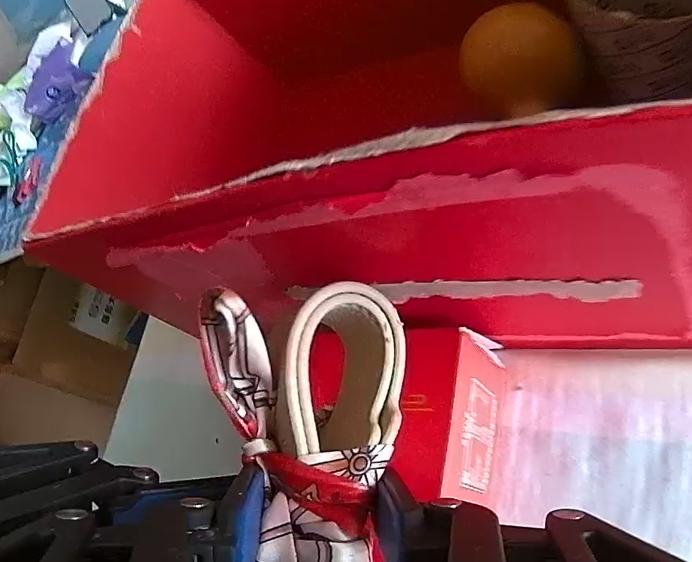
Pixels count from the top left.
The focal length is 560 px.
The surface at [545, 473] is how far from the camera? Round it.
8 inches
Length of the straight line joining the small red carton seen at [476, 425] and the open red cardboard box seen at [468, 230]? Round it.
3 inches
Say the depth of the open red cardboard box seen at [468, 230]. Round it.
5 inches
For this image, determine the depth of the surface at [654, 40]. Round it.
7 inches
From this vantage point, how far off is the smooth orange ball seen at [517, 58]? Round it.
9 inches
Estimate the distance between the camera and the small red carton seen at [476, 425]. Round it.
7 inches
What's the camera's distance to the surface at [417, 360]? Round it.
8 inches
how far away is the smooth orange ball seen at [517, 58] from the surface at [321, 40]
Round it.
6 inches
